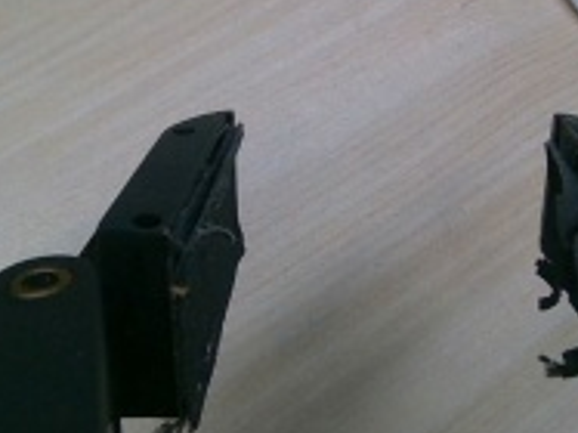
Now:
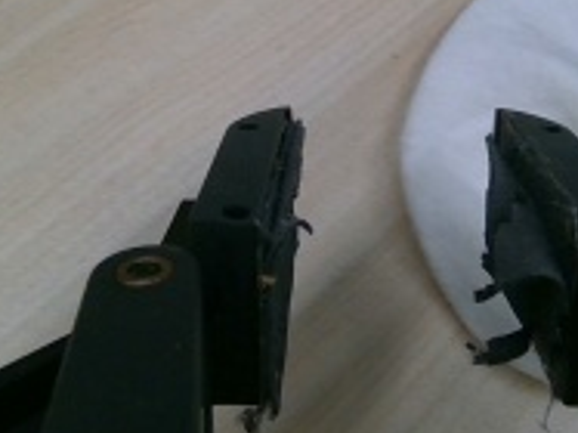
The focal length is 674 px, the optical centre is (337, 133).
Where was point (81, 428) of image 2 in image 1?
on the gripper
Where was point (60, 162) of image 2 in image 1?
[438, 98]
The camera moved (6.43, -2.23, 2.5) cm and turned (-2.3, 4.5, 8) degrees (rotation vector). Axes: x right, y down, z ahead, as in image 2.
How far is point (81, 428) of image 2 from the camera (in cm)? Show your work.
Same point in image 1: it moves with the camera, so can't triangulate
Estimated depth ~ 5.1 cm
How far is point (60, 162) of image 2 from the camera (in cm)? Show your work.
Same point in image 1: (438, 98)
Lens distortion: small
Without the rotation = (438, 98) rotated by (2.3, -4.5, -8) degrees = (377, 61)
Parallax in x = 377 - 60 = 317 px
Pixels from centre = 377 - 337 = 40 px
Depth = (focal length * move right - pixels from centre * move ahead) / parallax = (674 * 6.43 - 40 * 2.5) / 317 = (4333.82 - 100) / 317 = 4233.82 / 317 = 13.4 cm
